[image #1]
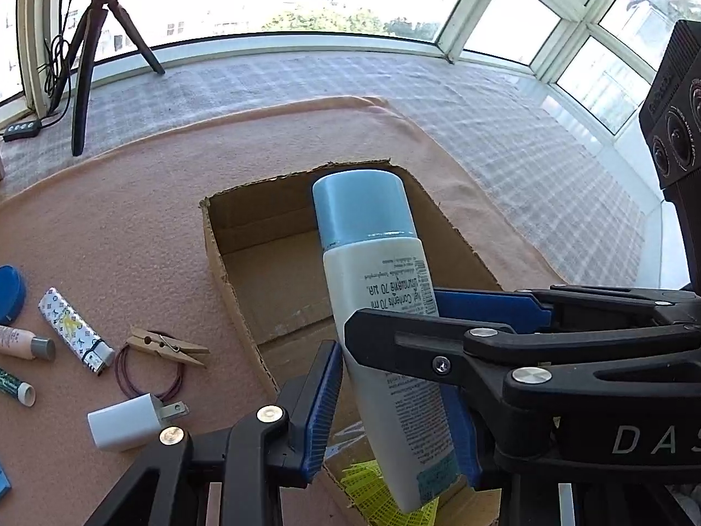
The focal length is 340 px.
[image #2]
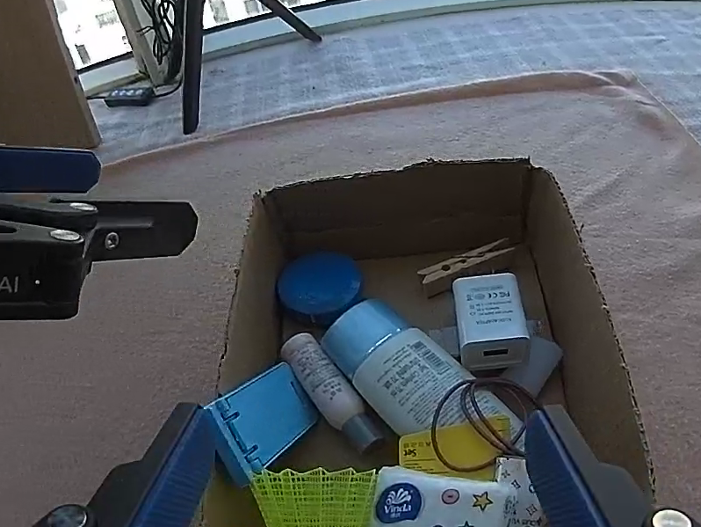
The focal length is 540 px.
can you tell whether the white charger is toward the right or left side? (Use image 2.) right
